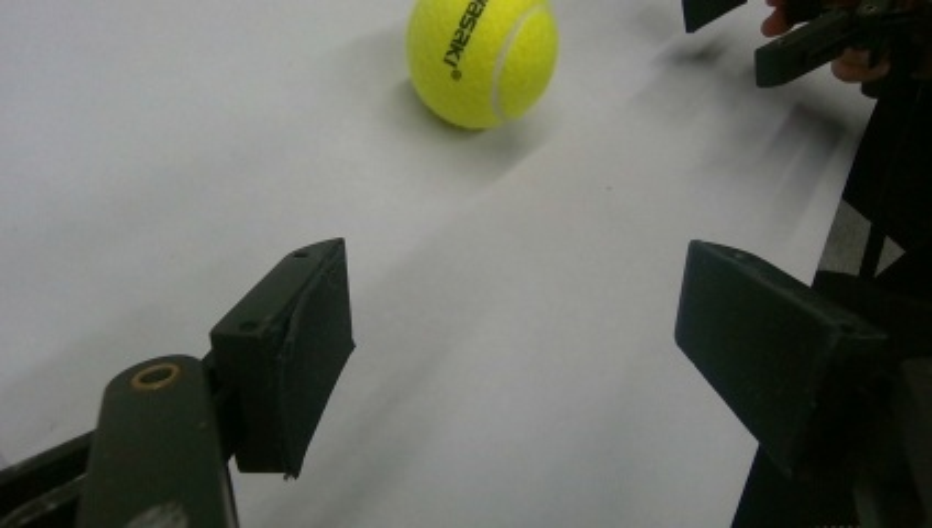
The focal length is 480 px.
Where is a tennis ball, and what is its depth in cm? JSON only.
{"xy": [480, 40], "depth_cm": 17.9}
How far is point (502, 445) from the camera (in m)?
0.163
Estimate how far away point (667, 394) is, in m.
0.192
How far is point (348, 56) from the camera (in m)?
0.231
